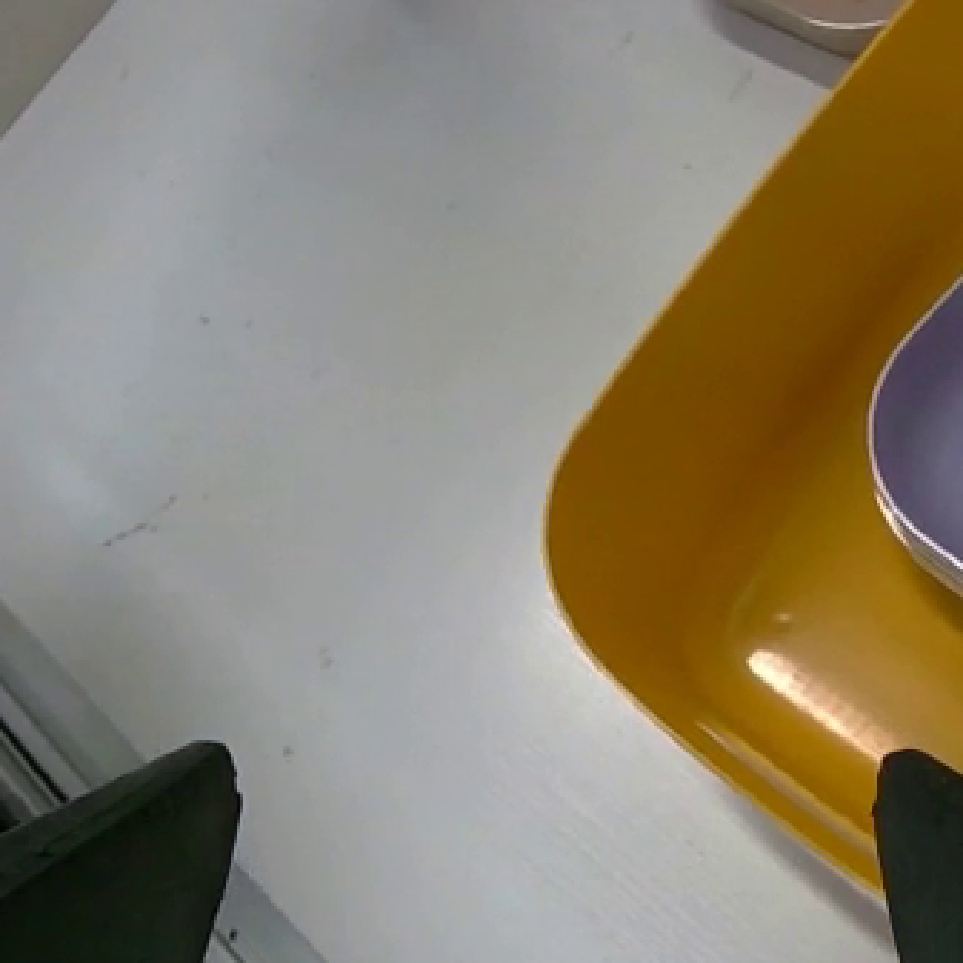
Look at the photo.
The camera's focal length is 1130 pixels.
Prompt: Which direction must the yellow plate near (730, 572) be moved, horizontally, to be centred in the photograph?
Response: left

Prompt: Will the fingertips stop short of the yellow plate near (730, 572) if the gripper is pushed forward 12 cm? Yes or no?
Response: Yes.

